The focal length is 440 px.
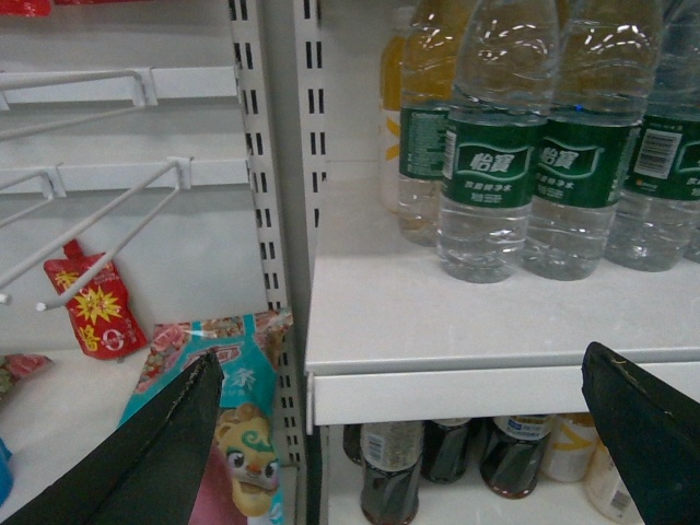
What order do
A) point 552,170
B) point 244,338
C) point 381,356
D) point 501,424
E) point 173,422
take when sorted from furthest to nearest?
1. point 244,338
2. point 501,424
3. point 552,170
4. point 381,356
5. point 173,422

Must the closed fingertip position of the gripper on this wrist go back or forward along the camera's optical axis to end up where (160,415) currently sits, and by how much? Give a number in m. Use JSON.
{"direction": "back", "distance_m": 0.023}

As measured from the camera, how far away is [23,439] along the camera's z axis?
507 mm

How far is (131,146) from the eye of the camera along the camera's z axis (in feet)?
1.660

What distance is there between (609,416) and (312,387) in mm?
185

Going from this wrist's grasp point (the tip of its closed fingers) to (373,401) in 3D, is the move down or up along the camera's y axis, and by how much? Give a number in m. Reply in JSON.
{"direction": "down", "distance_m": 0.052}

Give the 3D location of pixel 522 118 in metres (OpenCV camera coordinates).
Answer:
(0.103, -0.099, 0.273)

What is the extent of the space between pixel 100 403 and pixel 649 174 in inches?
24.88

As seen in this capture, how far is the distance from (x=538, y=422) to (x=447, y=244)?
223 mm

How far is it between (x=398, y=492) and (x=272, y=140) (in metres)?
0.426

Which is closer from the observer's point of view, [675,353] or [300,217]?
[675,353]

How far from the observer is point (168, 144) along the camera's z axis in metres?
0.512

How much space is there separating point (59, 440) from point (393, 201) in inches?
18.28

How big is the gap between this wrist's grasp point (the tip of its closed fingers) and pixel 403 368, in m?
0.166

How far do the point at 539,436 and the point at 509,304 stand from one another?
0.208 metres

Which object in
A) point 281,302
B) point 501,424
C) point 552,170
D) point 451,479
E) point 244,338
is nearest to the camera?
point 552,170

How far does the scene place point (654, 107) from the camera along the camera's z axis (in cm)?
29.7

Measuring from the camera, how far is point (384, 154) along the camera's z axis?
43.4cm

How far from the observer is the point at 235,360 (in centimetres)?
54.7

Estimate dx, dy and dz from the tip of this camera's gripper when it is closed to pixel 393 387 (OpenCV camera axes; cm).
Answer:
(1.2, 4.3, 15.7)

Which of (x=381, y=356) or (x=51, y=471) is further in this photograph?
(x=51, y=471)

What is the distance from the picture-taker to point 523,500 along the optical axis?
48.9 cm

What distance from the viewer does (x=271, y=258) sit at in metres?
0.621

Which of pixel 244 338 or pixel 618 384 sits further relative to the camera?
pixel 244 338

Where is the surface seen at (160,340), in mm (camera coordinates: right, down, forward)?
(-281, 93, 625)

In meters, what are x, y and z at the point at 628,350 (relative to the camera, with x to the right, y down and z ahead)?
(0.166, 0.046, 0.268)

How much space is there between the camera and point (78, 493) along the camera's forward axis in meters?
0.062
